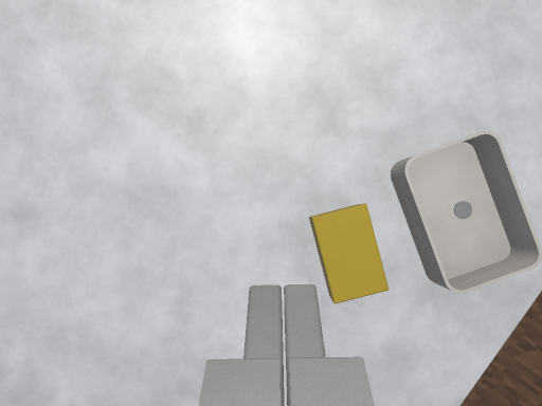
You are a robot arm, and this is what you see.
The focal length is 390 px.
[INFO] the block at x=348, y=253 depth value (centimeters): 40
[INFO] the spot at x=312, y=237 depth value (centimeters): 45
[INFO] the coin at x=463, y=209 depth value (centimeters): 44
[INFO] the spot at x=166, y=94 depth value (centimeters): 45
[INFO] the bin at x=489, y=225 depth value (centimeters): 44
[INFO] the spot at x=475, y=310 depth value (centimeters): 44
